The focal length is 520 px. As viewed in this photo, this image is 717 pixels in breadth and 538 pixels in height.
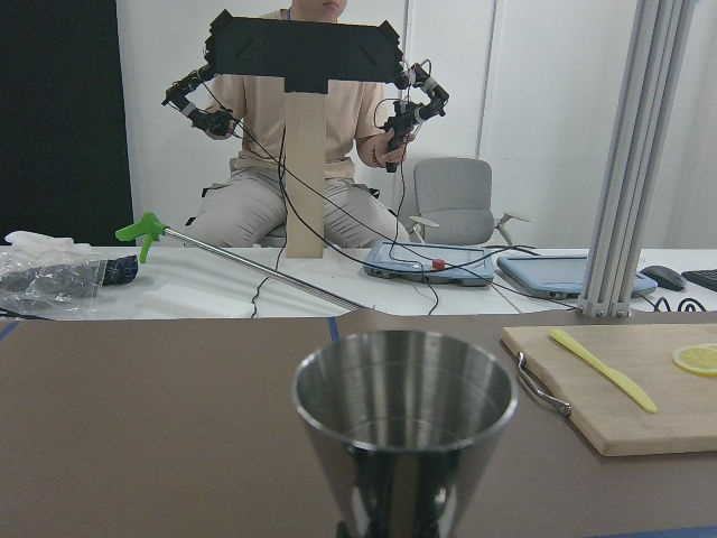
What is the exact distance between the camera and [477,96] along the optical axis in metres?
2.58

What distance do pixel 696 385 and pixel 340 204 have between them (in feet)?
3.86

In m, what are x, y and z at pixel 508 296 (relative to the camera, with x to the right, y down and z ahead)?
(0.315, 0.052, 1.104)

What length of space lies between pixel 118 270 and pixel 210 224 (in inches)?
15.49

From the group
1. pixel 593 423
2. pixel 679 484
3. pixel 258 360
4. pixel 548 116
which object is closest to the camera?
pixel 679 484

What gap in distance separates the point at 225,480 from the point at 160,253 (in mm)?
981

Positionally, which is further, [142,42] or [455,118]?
[455,118]

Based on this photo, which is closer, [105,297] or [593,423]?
[593,423]

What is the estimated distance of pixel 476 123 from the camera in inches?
103.07

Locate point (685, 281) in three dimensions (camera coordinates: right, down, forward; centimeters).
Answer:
(77.4, 2.4, 123.4)

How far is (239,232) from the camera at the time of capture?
4.809 ft

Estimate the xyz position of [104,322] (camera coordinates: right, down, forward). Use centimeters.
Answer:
(-32.5, 6.4, 66.6)

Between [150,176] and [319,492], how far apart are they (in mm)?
2337

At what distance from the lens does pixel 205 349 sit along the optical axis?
611 millimetres

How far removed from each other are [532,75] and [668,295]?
1756mm

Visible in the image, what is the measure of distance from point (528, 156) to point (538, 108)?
24.2 cm

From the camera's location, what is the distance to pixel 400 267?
46.29 inches

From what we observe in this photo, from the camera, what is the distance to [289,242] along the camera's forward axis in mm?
1289

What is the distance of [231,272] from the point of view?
3.866 ft

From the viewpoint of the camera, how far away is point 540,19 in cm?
250.3

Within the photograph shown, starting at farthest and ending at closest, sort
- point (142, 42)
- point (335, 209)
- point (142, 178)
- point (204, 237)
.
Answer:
point (142, 178), point (142, 42), point (335, 209), point (204, 237)

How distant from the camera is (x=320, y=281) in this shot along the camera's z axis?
3.777ft
